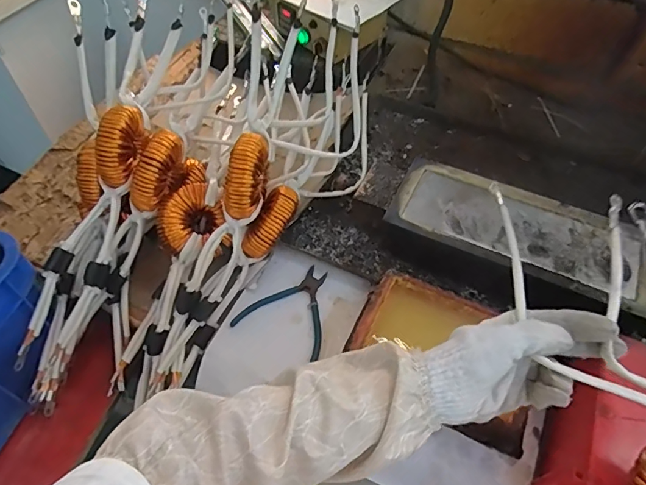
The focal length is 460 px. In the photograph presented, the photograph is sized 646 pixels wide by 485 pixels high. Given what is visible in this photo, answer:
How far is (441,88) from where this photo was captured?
955mm

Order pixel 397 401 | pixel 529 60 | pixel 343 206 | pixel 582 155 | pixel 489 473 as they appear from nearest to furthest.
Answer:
pixel 397 401
pixel 489 473
pixel 343 206
pixel 582 155
pixel 529 60

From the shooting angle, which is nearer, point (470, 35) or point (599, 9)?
point (599, 9)

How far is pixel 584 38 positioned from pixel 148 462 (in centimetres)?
100.7

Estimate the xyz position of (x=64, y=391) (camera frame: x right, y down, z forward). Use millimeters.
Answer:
(-362, 208, 642)

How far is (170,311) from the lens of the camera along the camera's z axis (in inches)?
23.73

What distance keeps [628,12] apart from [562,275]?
576 mm

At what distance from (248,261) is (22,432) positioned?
0.369m

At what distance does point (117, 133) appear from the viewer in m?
0.595

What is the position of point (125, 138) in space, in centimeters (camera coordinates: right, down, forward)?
(-26.0, -13.8, 60.5)

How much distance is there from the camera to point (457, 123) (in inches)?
34.63

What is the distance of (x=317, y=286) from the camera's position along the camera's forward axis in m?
0.655

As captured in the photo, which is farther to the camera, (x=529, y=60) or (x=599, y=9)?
(x=529, y=60)

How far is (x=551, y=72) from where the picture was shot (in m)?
0.955

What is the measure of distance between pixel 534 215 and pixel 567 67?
48.4 centimetres

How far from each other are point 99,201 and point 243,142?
0.727ft

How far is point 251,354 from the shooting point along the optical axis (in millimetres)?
601

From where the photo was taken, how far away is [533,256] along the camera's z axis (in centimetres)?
59.3

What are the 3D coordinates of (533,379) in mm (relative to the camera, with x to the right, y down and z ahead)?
(179, 116, 391)

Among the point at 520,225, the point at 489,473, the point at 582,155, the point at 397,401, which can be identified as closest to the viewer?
the point at 397,401

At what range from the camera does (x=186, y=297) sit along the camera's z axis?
1.939ft

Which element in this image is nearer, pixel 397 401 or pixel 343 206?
pixel 397 401

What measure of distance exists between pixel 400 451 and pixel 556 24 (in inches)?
35.02
